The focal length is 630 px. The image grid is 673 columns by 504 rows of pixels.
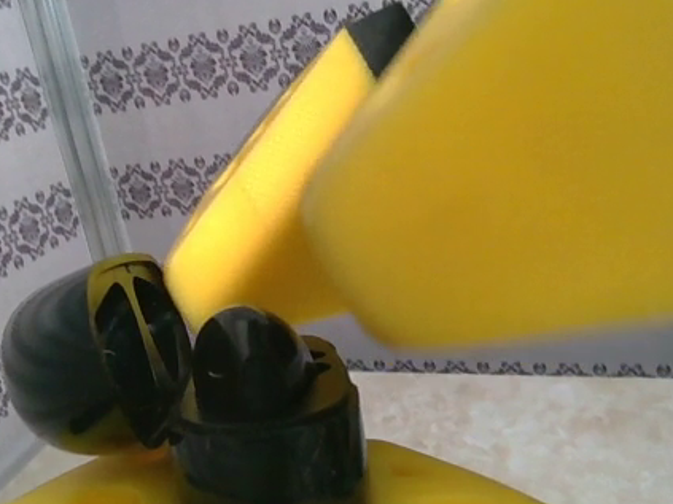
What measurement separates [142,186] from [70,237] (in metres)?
0.11

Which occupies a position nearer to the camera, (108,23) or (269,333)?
(269,333)

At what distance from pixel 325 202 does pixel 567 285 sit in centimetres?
1.8

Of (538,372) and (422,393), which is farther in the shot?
(538,372)

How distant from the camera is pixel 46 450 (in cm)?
61.9

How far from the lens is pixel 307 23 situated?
62.6 centimetres

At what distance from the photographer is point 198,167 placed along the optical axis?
2.360 ft

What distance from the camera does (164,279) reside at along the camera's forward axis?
0.310ft

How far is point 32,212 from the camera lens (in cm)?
67.3

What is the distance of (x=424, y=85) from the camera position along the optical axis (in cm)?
4.2

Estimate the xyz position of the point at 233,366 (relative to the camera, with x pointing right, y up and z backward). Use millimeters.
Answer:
(-10, -11, -60)

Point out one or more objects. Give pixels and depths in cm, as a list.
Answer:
- black charging case [260,490]: 5.6 cm
- black earbud [248,360]: 6.0 cm

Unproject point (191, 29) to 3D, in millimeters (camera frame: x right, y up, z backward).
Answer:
(-156, 240, -657)

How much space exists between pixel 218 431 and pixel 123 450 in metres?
0.02

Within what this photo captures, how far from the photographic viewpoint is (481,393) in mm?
621

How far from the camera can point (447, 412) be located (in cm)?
60.0

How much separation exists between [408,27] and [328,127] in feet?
0.10

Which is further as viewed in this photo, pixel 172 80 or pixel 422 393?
pixel 172 80
